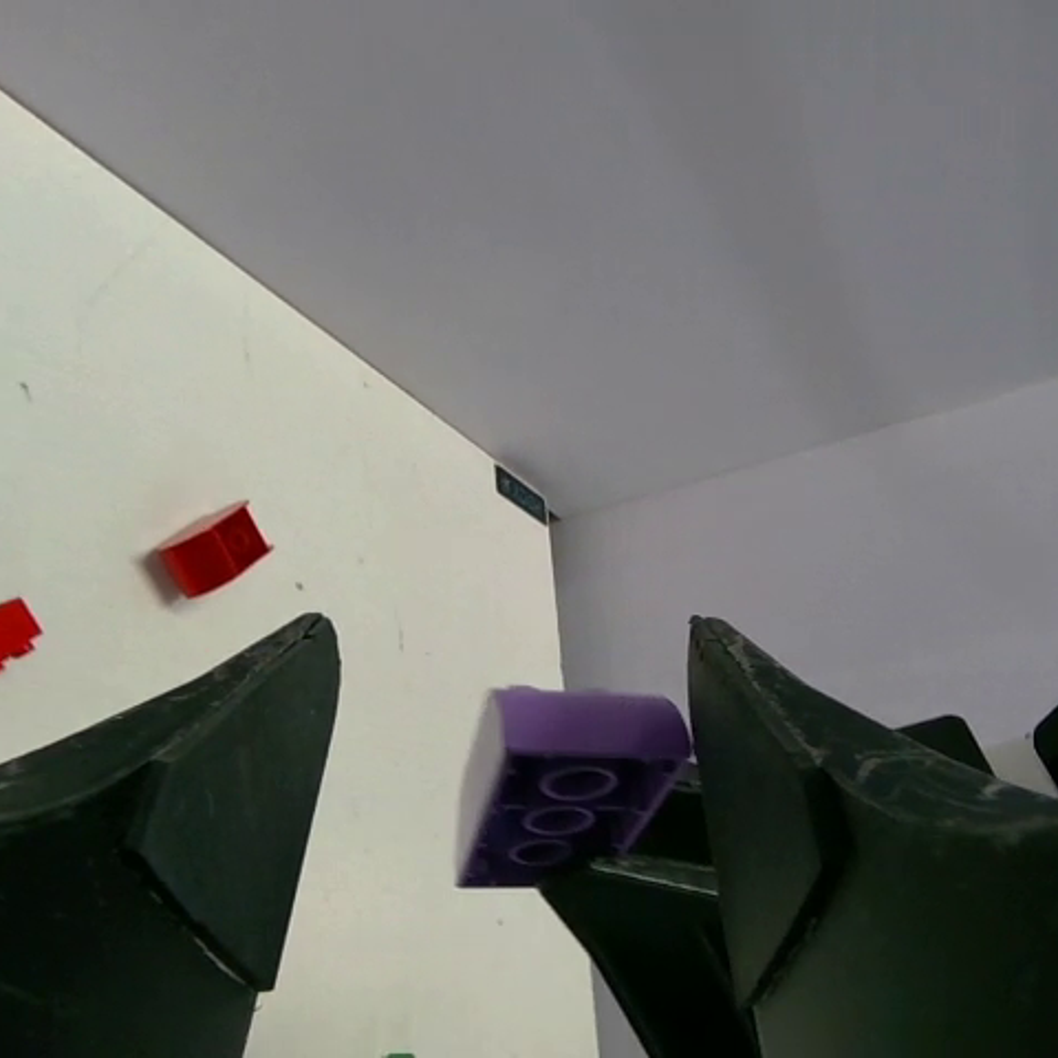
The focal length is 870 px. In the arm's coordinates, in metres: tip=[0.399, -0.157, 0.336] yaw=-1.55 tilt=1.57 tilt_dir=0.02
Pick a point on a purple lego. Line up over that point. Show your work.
Purple lego: pixel (569, 772)
Where the gripper would land: left of the image
Error right in the image ≈ 0.014 m
Error up in the image ≈ -0.020 m
Image right, in the arm's axes = (cos(yaw), sin(yaw)) = (cos(-1.55), sin(-1.55)) = (0.021, -1.000)
Image up, in the arm's axes = (-sin(yaw), cos(yaw)) = (1.000, 0.021)
Move = error right × image right + error up × image up = 0.014 × (0.021, -1.000) + (-0.020) × (1.000, 0.021) = (-0.020, -0.014) m
Goal = tip + move = (0.399, -0.157) + (-0.020, -0.014) = (0.379, -0.171) m
Distance to move = √((-0.020)² + (-0.014)²) = 0.024 m
Lined up to begin with (within 0.02 m)? 0.024 ≥ 0.02, so no
